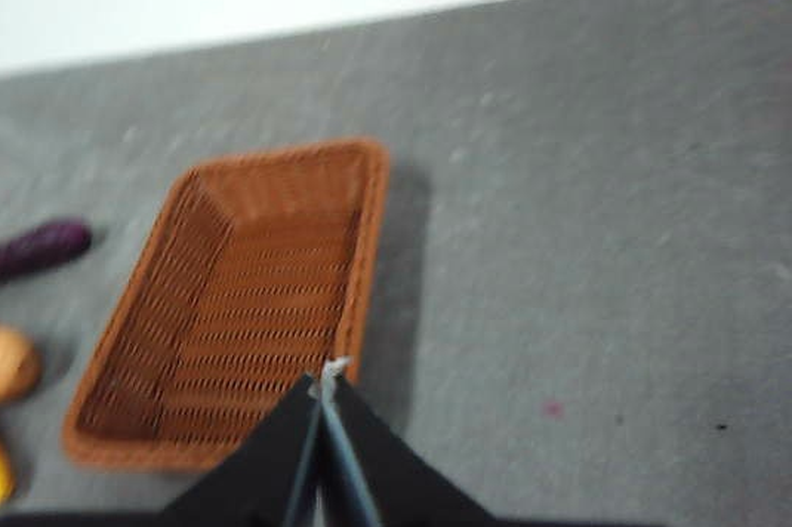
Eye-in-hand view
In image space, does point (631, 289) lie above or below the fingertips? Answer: above
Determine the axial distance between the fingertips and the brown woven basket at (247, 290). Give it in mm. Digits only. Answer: 378
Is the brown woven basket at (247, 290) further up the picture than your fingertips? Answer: yes
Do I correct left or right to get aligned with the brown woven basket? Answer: left
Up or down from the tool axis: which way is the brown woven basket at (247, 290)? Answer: down
